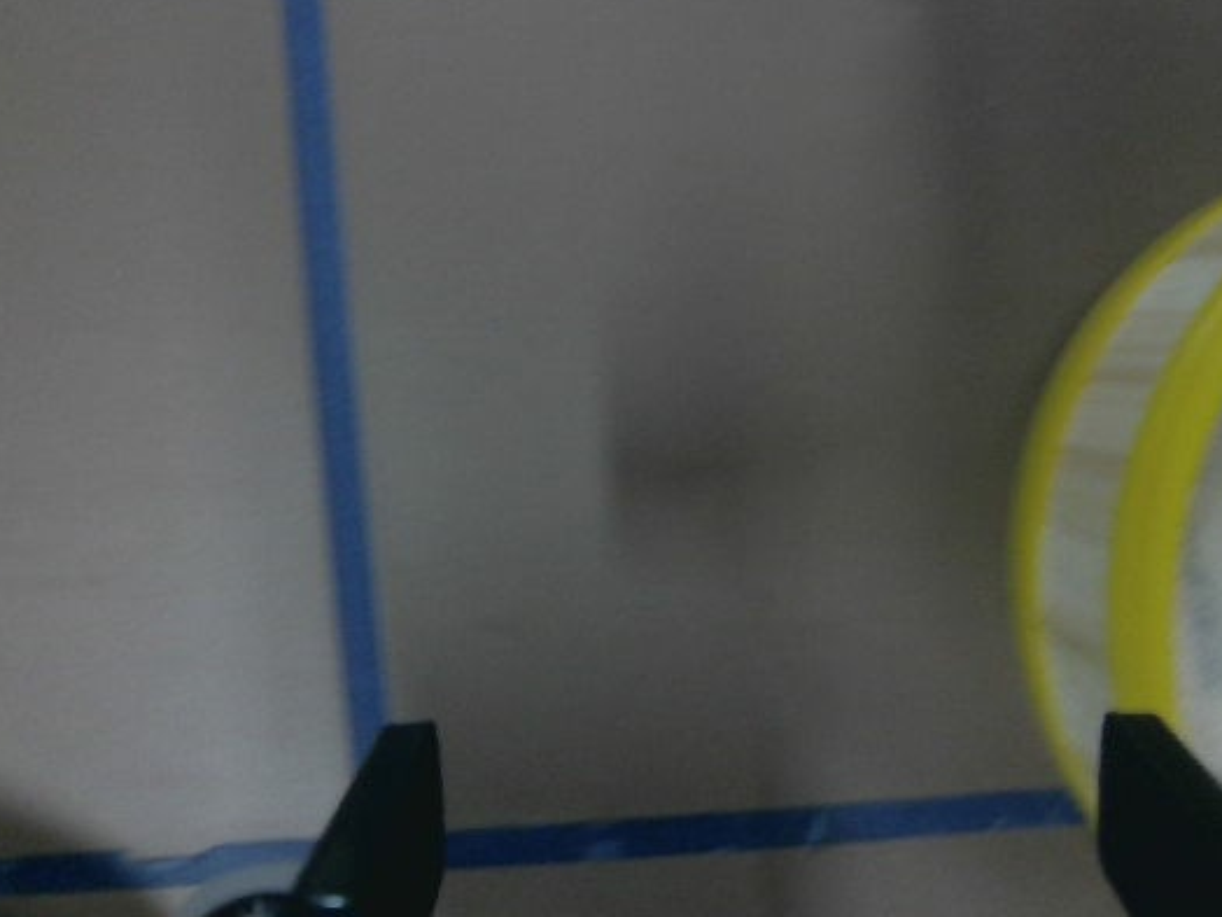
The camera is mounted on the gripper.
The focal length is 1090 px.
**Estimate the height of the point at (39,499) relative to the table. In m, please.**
It's 0.000 m up.

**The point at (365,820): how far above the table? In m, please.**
It's 0.156 m up.

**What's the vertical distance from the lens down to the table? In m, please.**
The camera is at 0.279 m.

